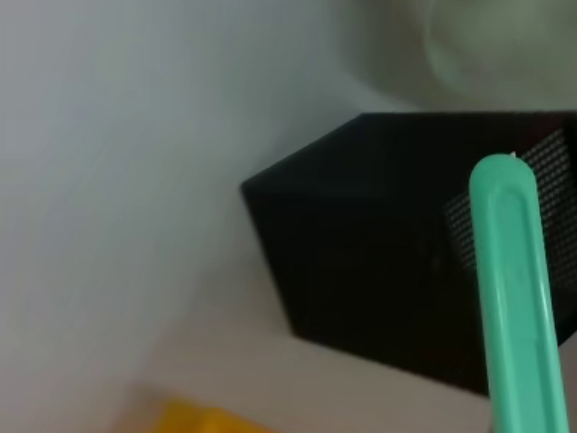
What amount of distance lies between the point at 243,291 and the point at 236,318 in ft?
0.04

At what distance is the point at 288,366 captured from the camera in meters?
0.38

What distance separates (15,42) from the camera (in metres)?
0.30

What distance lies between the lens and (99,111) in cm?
31.6

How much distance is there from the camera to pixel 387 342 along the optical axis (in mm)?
323

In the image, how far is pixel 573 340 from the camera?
0.46m

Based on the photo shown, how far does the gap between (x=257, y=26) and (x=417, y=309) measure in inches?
5.11

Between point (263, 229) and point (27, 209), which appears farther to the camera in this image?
point (263, 229)

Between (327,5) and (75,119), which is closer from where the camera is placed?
(75,119)

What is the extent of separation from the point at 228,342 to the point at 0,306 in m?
0.09

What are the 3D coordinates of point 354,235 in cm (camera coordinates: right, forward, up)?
(2.2, 30.7, -0.7)

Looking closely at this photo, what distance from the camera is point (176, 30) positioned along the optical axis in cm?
33.1

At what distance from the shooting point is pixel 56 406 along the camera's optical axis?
1.039 ft

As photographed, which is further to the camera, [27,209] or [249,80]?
[249,80]

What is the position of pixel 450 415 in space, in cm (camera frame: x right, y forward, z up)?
(7.9, 44.4, -9.7)

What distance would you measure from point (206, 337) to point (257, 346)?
0.083ft

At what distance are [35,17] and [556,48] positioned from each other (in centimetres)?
25.2

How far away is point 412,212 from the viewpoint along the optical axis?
27.8 cm

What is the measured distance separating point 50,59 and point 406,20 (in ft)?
0.53

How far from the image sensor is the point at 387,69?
0.40m

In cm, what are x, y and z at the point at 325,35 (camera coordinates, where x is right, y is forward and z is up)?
(1.5, 37.3, 7.5)
